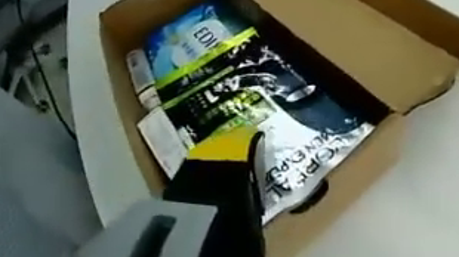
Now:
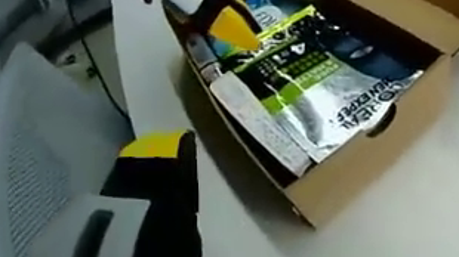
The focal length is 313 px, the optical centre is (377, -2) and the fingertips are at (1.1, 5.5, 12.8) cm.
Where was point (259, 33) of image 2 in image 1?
[196, 57]
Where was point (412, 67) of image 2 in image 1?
[358, 116]
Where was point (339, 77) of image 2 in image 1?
[273, 126]
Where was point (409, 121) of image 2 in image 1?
[349, 185]
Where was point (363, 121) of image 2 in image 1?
[296, 186]
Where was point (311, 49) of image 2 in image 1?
[246, 85]
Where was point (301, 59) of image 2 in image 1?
[234, 98]
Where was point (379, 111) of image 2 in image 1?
[312, 179]
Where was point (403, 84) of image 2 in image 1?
[345, 141]
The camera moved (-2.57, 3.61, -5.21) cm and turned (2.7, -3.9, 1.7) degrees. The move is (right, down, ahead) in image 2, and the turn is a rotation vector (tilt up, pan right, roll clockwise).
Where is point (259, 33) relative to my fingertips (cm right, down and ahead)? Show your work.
Match in image 1: (196, 57)
Lens distortion: too large to triangulate
Depth ≈ 29.3 cm
Right of the camera ≈ -11.7 cm
Down from the camera ≈ 3.5 cm
From the fingertips = (right, down, depth) - fingertips = (-11.7, 3.5, 29.3) - (1.1, 5.5, 12.8) = (-12.8, -2.0, 16.5) cm
Between the fingers? no
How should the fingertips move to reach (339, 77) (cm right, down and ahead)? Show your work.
Match in image 1: (273, 126)
Lens distortion: too large to triangulate
Depth ≈ 24.8 cm
Right of the camera ≈ -3.1 cm
Down from the camera ≈ 6.5 cm
From the fingertips = (right, down, depth) - fingertips = (-3.1, 6.5, 24.8) - (1.1, 5.5, 12.8) = (-4.2, 1.0, 12.0) cm
Between the fingers? no
